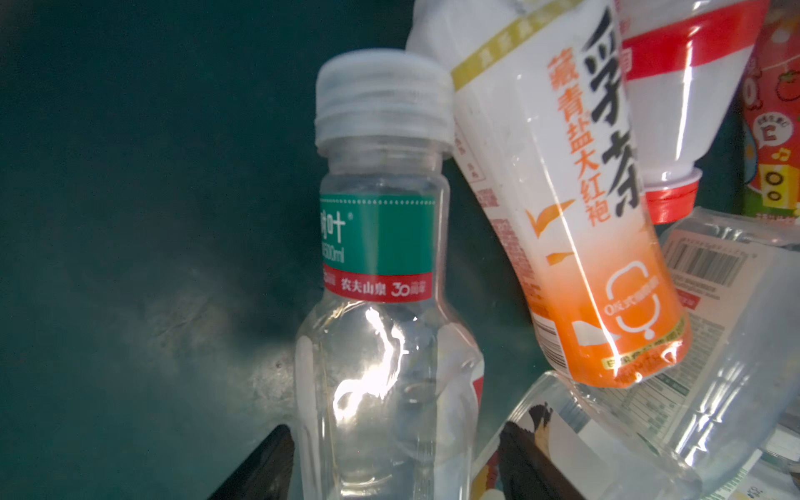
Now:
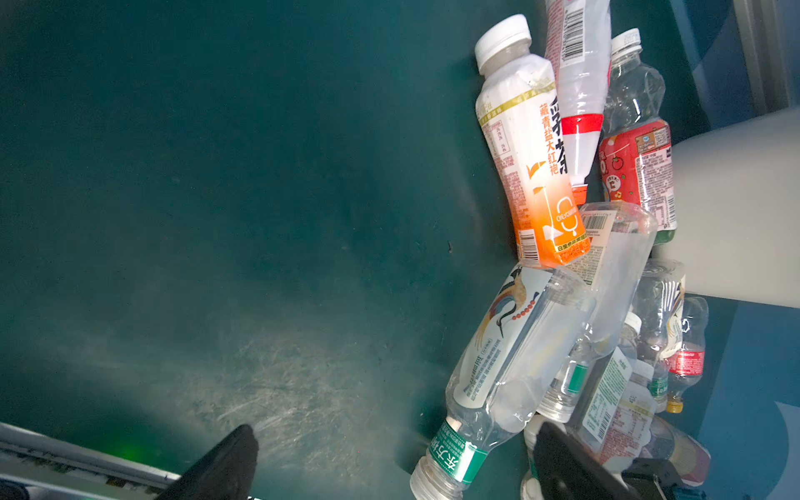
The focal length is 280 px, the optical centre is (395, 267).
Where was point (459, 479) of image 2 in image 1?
out of view
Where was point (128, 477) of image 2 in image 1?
out of view
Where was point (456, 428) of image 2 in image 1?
out of view
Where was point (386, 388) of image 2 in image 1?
out of view
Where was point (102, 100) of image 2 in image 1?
out of view
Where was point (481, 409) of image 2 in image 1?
out of view
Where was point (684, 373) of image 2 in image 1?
out of view
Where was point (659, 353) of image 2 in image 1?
out of view
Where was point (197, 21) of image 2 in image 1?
out of view
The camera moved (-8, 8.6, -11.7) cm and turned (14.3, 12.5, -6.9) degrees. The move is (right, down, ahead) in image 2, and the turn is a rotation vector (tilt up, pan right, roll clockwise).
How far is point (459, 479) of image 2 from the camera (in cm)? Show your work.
Match in image 1: out of view, so can't triangulate
Depth ≈ 21.3 cm
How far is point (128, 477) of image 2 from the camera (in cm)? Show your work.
Match in image 1: out of view, so can't triangulate
Depth ≈ 15.2 cm
